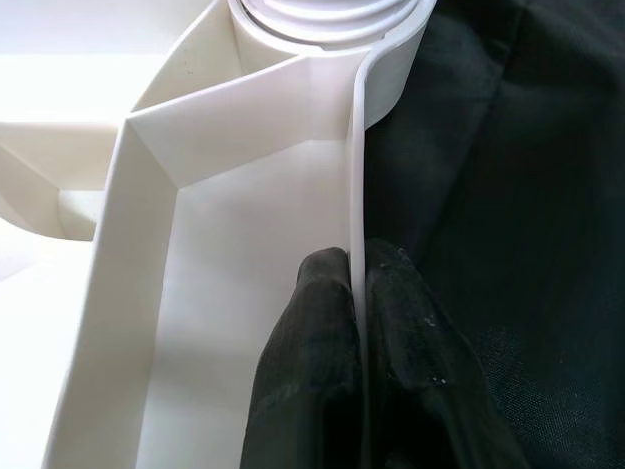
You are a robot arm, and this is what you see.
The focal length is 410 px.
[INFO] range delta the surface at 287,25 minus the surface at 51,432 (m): 0.047
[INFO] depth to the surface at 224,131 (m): 0.140
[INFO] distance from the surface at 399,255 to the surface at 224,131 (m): 0.087
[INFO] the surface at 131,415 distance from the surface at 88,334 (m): 0.030
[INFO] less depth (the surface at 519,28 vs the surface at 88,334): surface at 88,334
